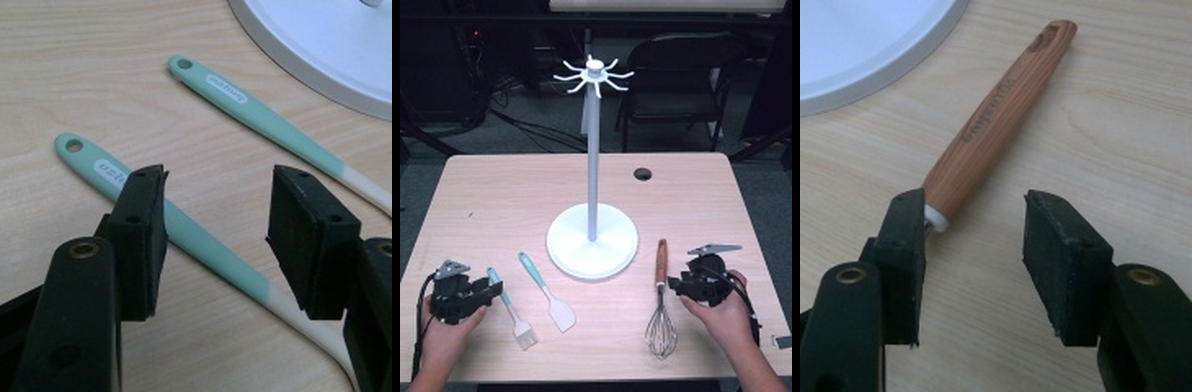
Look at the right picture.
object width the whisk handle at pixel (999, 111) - 1.9 cm
